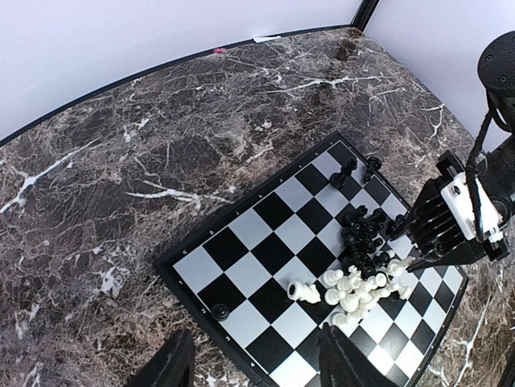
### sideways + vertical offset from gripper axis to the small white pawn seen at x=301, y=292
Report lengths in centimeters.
4.2 centimeters right and 8.5 centimeters down

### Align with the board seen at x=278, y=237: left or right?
right

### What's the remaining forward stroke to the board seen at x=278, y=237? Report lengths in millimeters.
164 millimeters

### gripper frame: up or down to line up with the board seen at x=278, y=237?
down

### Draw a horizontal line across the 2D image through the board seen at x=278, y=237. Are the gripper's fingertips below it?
yes

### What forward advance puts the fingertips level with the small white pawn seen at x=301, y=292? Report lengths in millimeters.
114 millimeters

